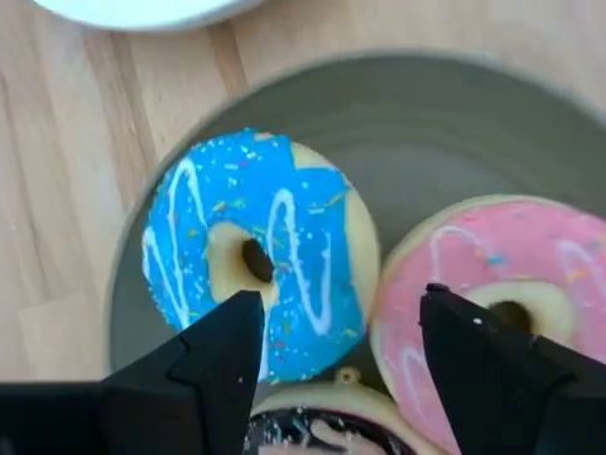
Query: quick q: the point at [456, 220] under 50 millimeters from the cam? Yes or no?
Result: No.
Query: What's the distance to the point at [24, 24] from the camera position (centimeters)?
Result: Approx. 19.5 centimeters.
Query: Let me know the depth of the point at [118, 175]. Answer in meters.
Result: Approx. 0.180 meters.
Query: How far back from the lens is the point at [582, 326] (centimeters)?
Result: Approx. 10.5 centimeters.
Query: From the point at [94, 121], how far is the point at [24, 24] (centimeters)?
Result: Approx. 6.5 centimeters.
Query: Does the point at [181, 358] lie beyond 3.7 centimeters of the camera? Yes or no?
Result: Yes.
